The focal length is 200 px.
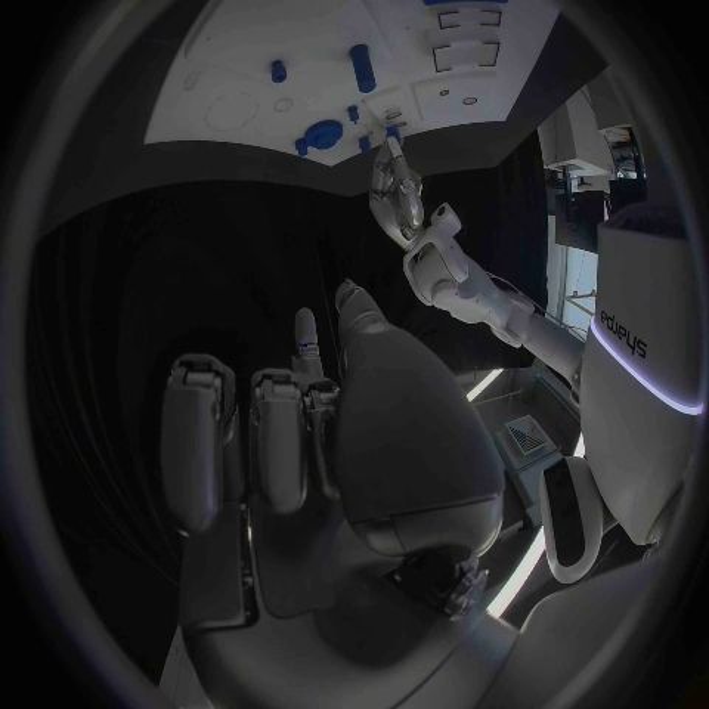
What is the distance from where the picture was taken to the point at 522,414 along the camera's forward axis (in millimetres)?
2300

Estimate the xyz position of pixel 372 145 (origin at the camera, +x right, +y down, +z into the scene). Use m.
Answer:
(0.048, -0.352, 0.330)

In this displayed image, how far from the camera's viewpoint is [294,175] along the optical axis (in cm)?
39.0

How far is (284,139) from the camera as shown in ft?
0.770

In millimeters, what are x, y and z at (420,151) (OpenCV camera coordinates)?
(176, -408, 383)

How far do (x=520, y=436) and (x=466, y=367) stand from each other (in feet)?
5.621

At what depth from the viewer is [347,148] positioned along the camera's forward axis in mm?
326

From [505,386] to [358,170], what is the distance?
3236 millimetres

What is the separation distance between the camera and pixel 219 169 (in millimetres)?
235

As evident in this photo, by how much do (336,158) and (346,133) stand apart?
0.105m

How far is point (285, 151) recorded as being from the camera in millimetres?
272

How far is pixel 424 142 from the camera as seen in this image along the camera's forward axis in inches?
13.18

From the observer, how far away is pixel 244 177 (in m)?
0.307

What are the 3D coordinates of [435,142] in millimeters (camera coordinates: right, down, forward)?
(195, -389, 333)

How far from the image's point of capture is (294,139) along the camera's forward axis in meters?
0.245
